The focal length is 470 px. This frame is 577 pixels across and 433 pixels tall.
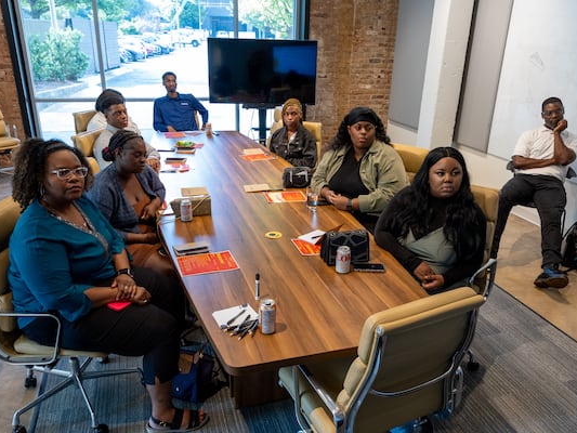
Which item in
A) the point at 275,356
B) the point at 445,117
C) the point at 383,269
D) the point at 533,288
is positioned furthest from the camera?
the point at 445,117

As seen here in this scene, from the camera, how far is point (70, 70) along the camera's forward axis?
20.7 feet

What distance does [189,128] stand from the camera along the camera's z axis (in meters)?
5.74

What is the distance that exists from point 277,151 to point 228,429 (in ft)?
9.05

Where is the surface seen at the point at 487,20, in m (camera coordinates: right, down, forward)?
(2.21, -2.18, 5.17)

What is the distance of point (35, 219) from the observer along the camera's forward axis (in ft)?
5.97

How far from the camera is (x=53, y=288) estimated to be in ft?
5.86

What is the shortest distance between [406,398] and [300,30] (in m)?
6.13

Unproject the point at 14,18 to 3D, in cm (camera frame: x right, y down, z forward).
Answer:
(-343, -248, 582)

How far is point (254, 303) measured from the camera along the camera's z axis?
1823 millimetres

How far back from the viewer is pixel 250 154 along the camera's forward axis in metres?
4.22

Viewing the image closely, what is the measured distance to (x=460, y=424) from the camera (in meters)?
2.23

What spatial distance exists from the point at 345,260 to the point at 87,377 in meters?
1.43

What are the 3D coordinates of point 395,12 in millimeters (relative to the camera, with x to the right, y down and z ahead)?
(1540, -2933, 6701)

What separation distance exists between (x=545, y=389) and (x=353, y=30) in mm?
5546

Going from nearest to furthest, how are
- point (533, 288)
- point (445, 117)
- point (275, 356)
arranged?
point (275, 356)
point (533, 288)
point (445, 117)

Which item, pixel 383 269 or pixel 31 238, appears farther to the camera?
pixel 383 269

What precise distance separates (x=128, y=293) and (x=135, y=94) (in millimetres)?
5278

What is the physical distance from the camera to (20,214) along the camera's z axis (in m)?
2.07

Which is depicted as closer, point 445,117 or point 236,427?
point 236,427

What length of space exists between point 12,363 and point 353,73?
19.7 feet

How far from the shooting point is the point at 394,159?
3010mm

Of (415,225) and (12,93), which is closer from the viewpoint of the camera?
(415,225)
